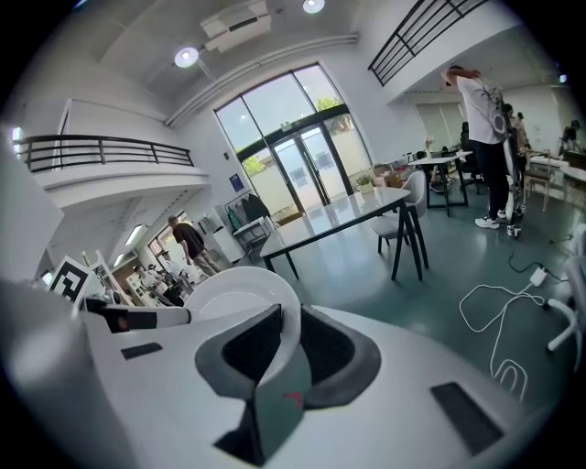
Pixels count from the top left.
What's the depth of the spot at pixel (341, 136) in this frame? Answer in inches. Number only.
132.8

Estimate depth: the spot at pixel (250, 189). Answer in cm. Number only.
354.8

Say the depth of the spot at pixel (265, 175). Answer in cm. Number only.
377.5

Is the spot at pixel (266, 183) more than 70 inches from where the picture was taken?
Yes.

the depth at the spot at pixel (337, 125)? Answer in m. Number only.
3.281

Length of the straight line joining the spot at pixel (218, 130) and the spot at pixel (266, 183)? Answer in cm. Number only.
212.5

